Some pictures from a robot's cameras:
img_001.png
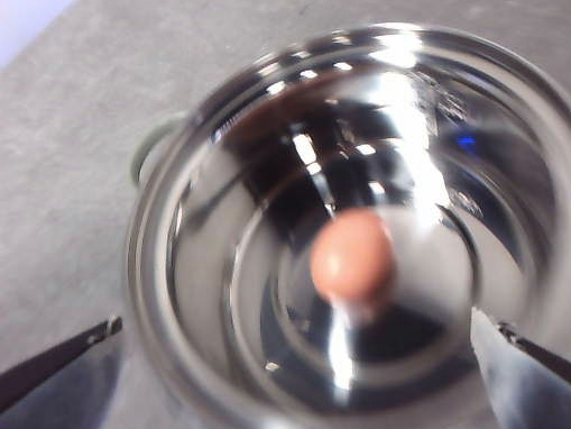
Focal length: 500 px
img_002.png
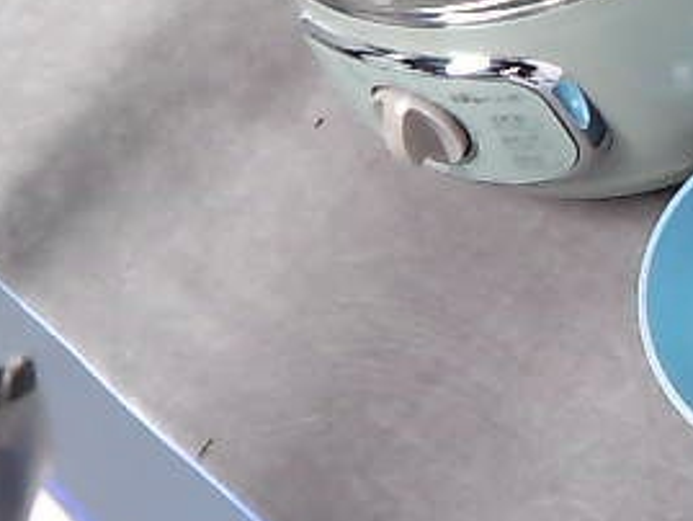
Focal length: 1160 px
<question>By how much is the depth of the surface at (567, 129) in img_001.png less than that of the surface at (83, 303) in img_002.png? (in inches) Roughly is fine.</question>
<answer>13</answer>
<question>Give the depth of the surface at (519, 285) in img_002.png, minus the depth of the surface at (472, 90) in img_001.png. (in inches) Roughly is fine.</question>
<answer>7</answer>
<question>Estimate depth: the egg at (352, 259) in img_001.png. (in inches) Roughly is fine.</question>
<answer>11</answer>
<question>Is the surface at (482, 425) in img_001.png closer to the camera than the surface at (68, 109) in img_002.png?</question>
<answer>Yes.</answer>
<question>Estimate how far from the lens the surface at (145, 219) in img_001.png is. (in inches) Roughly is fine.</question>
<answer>11</answer>
